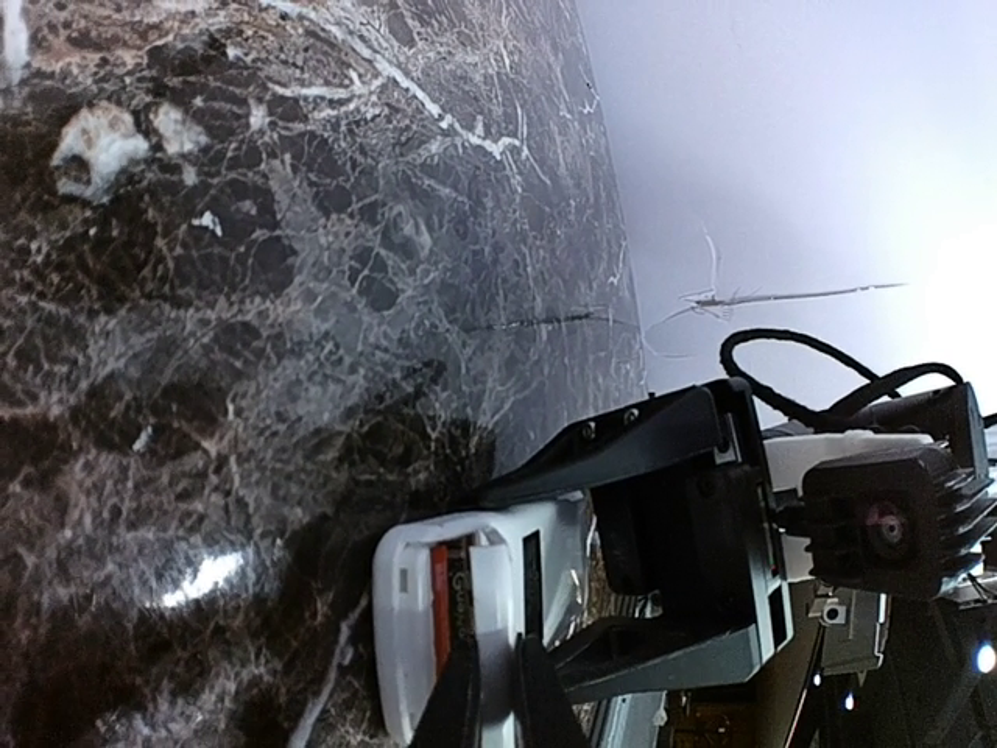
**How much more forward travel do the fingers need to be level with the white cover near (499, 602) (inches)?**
Roughly 0.2 in.

